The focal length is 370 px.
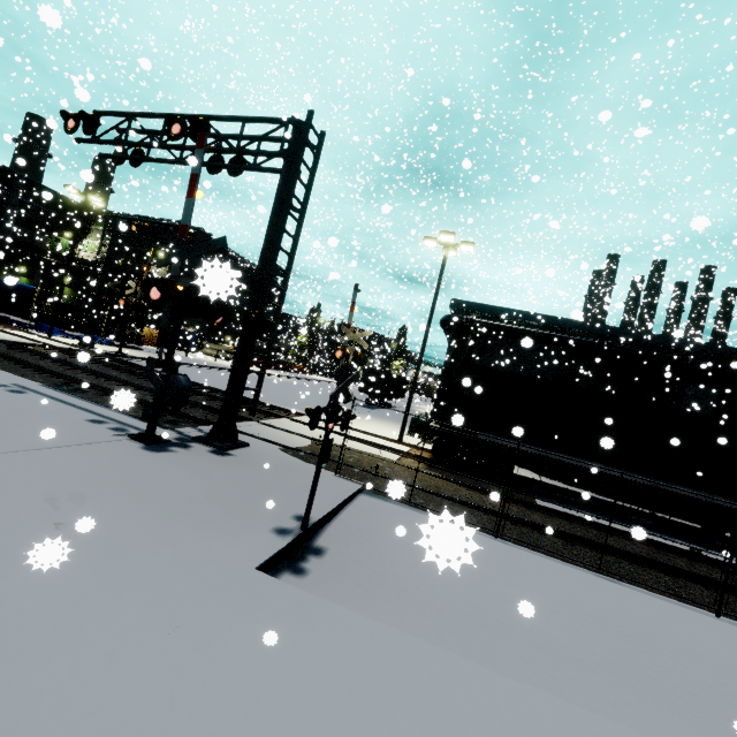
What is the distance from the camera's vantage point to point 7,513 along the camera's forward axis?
459 cm

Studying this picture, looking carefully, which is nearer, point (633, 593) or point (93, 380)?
point (633, 593)

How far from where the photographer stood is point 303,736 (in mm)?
2756

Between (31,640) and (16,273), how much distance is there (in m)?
51.7

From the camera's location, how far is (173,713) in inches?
106

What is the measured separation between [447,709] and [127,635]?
115 inches

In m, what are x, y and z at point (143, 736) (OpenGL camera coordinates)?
(-1.52, -2.49, -2.50)

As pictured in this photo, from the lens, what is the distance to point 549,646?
521cm

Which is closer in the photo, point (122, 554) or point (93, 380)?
point (122, 554)

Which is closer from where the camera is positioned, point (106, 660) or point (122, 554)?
point (106, 660)

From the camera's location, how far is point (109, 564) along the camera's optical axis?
162 inches

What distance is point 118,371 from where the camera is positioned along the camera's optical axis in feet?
61.0

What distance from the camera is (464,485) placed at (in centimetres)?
1155

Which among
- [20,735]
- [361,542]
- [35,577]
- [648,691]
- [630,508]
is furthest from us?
[630,508]

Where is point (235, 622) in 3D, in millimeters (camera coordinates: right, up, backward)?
(-1338, -2554, -3707)

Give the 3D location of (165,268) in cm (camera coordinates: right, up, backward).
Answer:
(-2418, 1185, -4384)

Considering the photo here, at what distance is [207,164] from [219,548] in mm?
11069

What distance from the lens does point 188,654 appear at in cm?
321

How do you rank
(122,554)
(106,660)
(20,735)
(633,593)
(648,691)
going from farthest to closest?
1. (633,593)
2. (648,691)
3. (122,554)
4. (106,660)
5. (20,735)

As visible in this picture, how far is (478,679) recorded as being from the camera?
3.75 m

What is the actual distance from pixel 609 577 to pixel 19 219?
5985 centimetres

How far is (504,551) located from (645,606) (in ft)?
8.18

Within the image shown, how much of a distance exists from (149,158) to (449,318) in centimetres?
2350
